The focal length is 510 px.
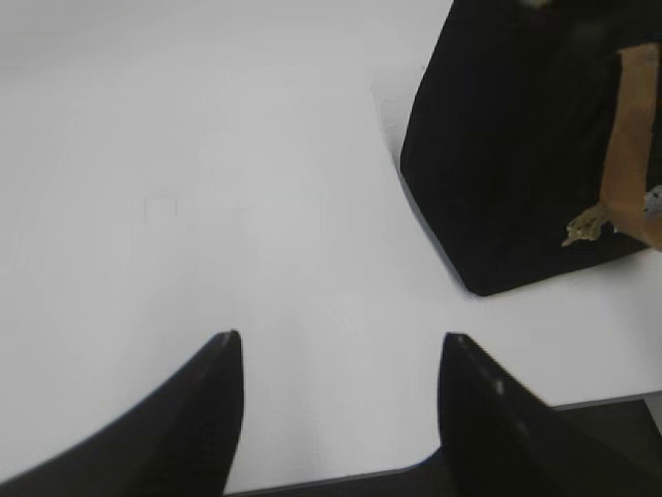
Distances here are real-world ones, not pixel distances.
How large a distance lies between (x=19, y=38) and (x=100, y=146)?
0.159 meters

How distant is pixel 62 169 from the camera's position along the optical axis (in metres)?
0.355

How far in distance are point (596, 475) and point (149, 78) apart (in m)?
0.417

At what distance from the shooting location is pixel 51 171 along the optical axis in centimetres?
35.4

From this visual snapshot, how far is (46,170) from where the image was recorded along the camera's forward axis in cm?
35.5

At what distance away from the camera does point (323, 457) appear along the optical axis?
0.835 feet

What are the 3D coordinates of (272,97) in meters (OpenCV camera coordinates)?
(-0.048, -0.107, 0.399)

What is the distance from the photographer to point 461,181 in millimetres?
295

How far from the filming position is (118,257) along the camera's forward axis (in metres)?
0.317

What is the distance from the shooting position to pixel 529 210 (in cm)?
26.4

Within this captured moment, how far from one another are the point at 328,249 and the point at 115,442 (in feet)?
0.835

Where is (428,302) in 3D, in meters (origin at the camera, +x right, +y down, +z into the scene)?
(0.057, 0.042, 0.306)

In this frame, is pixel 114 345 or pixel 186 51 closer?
pixel 114 345

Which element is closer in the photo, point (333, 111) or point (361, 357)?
point (361, 357)

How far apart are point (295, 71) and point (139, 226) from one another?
18.0 cm

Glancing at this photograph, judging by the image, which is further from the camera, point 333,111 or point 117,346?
point 333,111

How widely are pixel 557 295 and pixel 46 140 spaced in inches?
14.35

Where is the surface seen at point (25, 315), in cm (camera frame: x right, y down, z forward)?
(-17.7, 4.7, 29.3)

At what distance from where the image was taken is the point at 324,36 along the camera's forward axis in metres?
0.442

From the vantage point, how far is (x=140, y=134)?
1.229 feet
